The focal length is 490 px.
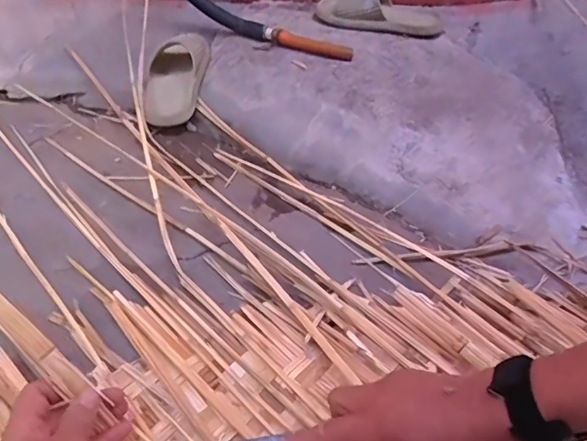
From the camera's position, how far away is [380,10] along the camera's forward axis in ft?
3.275

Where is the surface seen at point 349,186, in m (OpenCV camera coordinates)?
(0.087, -0.052, 0.760)

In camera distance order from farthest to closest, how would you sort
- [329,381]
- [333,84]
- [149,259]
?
[333,84]
[149,259]
[329,381]

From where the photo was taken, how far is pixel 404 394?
1.237ft

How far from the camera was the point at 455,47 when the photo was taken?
101.4 cm

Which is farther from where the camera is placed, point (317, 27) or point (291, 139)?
point (317, 27)

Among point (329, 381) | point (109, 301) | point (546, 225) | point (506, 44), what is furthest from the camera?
point (506, 44)

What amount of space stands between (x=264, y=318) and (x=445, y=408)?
244mm

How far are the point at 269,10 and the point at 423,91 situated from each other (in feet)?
1.337

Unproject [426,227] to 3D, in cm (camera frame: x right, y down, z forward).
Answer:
(19.4, 1.1, 71.3)

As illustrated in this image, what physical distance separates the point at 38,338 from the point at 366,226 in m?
0.426

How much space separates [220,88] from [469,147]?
1.462 ft

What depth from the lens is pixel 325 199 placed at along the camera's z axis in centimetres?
71.4

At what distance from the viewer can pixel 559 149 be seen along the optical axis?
2.743 feet

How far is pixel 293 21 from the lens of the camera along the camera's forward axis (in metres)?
1.045

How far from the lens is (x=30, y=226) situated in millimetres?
639

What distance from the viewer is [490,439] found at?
0.346m

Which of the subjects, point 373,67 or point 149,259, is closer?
point 149,259

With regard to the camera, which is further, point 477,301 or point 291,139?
point 291,139

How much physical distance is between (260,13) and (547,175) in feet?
2.180

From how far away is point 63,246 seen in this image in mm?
619

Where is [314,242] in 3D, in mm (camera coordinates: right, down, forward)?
(29, 31, 680)

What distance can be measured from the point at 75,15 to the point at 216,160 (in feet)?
1.690
